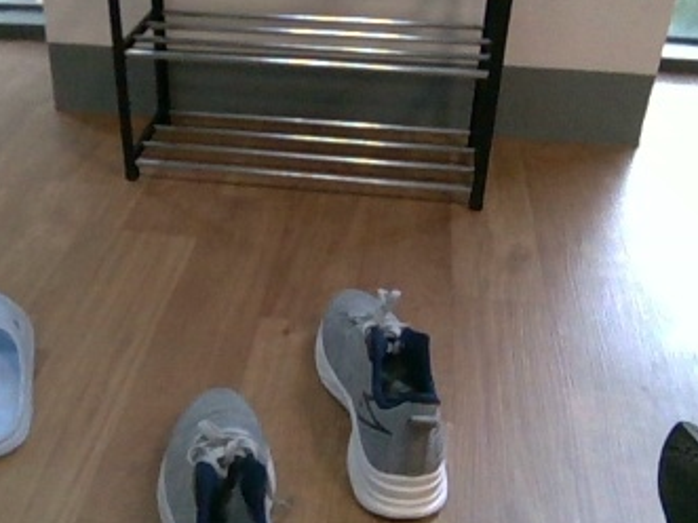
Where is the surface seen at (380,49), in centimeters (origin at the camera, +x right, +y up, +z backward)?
(4.6, 32.7, -130.9)

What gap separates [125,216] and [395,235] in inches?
14.44

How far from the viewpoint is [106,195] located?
1.175 metres

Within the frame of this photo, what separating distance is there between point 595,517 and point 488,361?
206mm

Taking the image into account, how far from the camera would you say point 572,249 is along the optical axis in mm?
1120

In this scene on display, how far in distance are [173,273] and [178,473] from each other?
40.3 centimetres

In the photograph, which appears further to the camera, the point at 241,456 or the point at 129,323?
the point at 129,323

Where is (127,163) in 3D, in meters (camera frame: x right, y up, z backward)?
(-0.328, 0.145, -1.213)

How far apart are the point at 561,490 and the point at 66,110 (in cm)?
102.0

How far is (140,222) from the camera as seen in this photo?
1.118 meters

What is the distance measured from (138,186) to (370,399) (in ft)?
2.018

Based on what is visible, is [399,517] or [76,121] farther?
[76,121]

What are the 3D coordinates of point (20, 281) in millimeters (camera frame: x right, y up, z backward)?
(-403, -25, -989)

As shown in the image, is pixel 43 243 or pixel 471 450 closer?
pixel 471 450

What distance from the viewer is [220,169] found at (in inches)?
47.21

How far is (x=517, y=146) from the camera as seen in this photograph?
54.02 inches

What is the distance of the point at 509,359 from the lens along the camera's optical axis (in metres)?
0.921

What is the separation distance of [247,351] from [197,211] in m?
0.308

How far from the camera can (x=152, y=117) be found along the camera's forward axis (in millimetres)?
1361

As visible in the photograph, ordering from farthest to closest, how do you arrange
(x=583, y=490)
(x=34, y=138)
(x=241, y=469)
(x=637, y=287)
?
(x=34, y=138) > (x=637, y=287) > (x=583, y=490) > (x=241, y=469)

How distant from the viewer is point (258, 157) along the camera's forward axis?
1.285 m

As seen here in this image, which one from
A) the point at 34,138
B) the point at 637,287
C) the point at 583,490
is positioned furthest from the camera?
the point at 34,138

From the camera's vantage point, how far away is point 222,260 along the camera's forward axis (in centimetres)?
104.9
